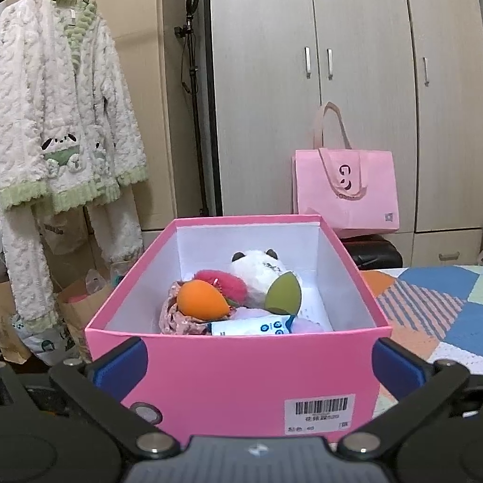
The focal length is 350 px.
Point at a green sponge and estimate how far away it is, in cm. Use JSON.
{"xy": [283, 293], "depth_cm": 38.2}
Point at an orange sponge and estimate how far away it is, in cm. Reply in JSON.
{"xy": [201, 301], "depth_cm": 34.2}
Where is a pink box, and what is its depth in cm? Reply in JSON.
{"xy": [247, 382], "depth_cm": 21.4}
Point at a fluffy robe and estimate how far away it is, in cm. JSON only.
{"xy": [59, 133], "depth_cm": 75.2}
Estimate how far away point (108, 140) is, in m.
1.005
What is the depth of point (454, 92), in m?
1.030
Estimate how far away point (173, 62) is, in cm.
114.8
